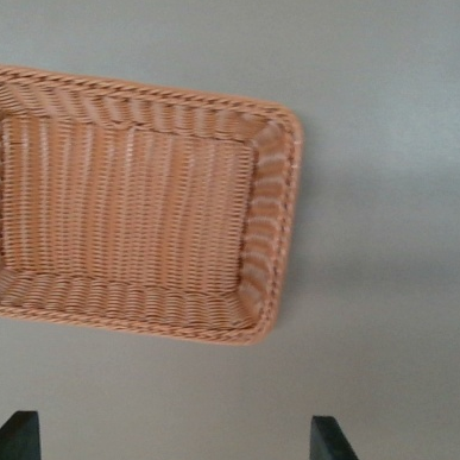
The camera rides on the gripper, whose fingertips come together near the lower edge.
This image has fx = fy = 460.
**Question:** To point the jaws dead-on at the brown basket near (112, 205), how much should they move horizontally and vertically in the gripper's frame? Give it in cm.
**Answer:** 9.3 to the left, 10.0 up

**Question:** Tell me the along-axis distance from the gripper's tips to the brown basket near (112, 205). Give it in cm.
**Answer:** 35.6

